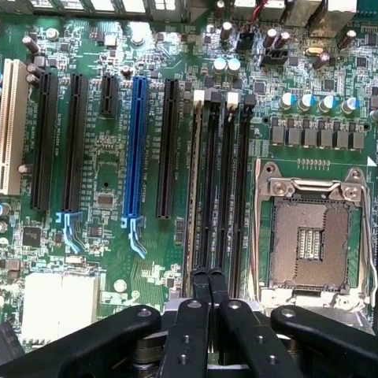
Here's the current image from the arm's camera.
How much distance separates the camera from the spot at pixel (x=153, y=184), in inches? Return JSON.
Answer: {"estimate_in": 8.0}
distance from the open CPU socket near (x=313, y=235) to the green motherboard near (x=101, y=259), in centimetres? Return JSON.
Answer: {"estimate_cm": 13.9}
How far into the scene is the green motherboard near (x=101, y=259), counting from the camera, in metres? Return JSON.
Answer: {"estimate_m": 0.202}
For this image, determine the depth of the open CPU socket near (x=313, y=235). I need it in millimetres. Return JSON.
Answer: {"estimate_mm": 200}
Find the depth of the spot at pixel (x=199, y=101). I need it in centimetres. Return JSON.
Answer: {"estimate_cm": 18.8}
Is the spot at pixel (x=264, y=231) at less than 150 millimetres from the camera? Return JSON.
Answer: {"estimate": false}
